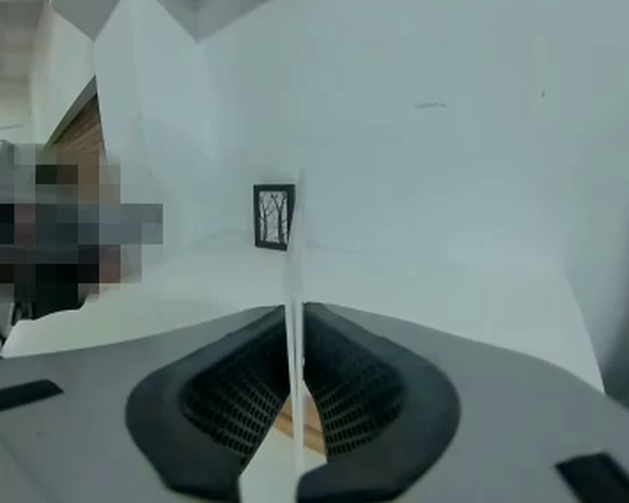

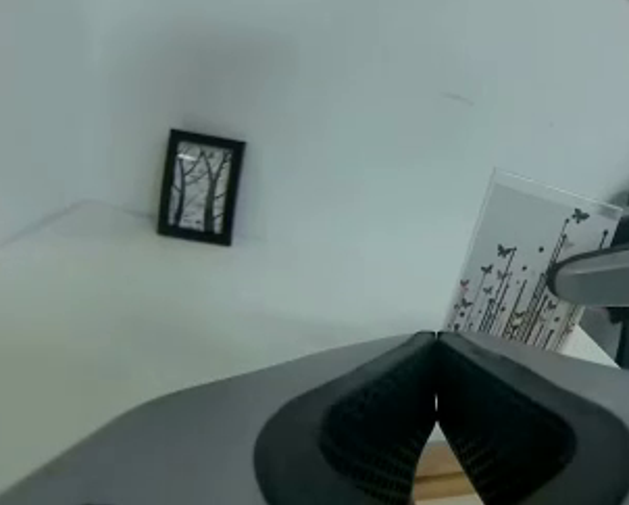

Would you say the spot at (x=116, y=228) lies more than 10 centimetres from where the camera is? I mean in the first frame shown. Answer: yes
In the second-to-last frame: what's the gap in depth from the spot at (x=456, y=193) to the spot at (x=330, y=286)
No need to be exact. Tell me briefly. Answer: Around 8 centimetres, I think.
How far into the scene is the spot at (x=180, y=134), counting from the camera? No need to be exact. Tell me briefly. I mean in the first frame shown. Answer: 59 centimetres, roughly.
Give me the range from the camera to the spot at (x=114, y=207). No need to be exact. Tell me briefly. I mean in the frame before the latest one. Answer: Roughly 14 centimetres from the viewpoint.
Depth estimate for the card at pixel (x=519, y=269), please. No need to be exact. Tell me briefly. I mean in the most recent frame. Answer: Roughly 15 centimetres from the viewpoint.
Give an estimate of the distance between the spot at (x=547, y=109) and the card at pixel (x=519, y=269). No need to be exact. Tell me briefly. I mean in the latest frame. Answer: I'd say 40 centimetres.
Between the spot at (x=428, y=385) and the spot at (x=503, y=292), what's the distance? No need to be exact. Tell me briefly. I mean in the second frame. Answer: My estimate is 9 centimetres.
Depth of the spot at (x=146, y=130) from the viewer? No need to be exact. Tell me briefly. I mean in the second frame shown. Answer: Somewhere near 47 centimetres.
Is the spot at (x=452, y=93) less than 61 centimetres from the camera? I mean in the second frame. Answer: yes
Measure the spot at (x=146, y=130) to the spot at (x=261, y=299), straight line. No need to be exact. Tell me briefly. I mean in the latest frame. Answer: roughly 31 centimetres
